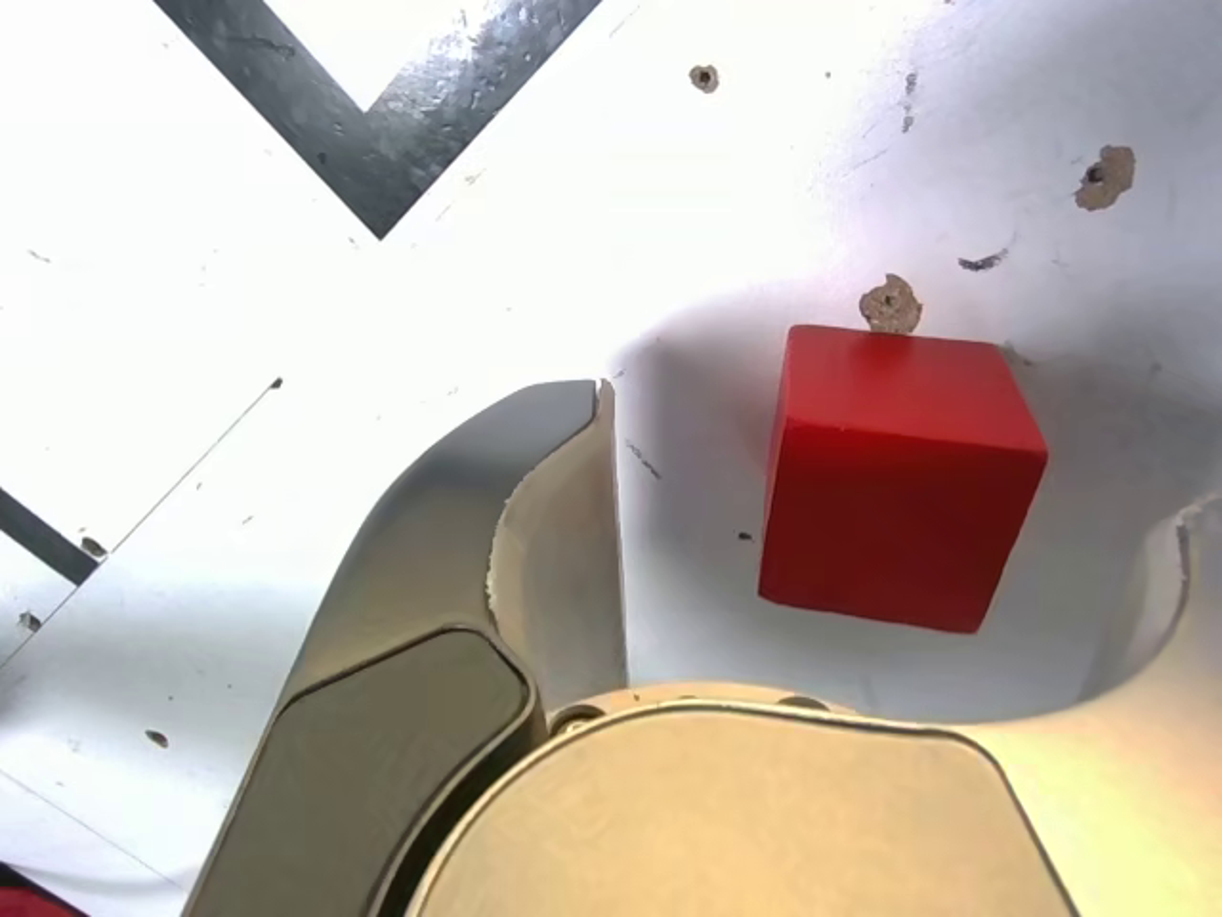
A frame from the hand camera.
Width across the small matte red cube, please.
3.9 centimeters.
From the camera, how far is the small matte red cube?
11.4 centimeters.
